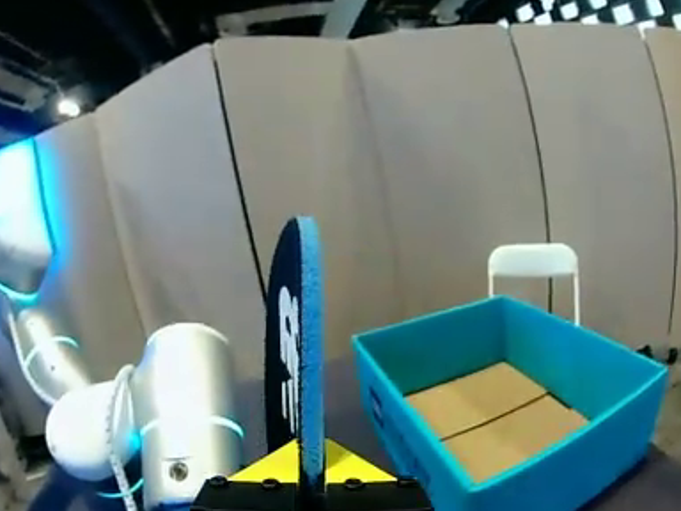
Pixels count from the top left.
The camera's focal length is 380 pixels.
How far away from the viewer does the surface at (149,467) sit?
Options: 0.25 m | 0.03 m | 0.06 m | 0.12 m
0.25 m
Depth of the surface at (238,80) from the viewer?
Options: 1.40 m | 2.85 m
1.40 m
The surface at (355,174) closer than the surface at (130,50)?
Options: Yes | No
Yes
